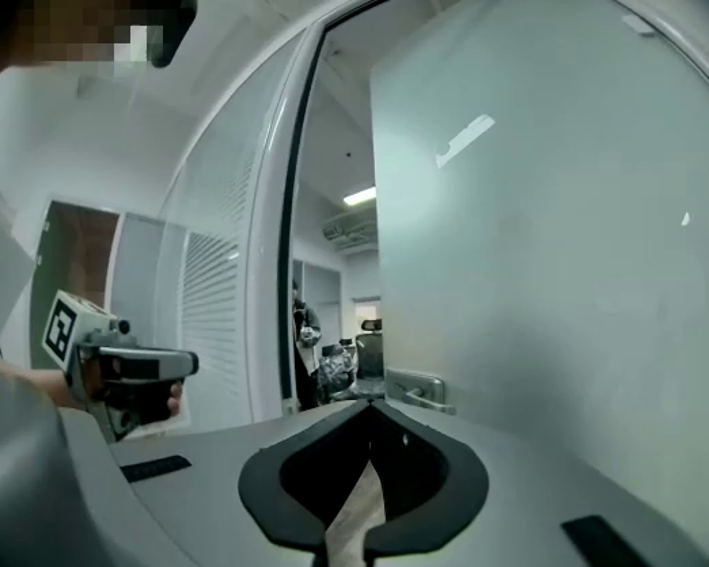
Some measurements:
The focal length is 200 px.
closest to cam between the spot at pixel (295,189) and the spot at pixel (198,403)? the spot at pixel (295,189)
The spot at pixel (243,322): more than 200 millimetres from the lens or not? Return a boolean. true
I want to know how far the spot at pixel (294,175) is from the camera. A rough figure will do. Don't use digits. three hundred ninety-six millimetres
